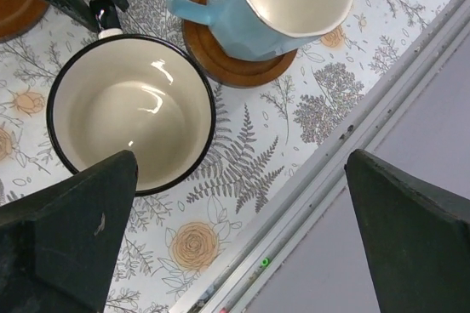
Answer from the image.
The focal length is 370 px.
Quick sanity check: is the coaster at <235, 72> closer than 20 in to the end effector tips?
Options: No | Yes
Yes
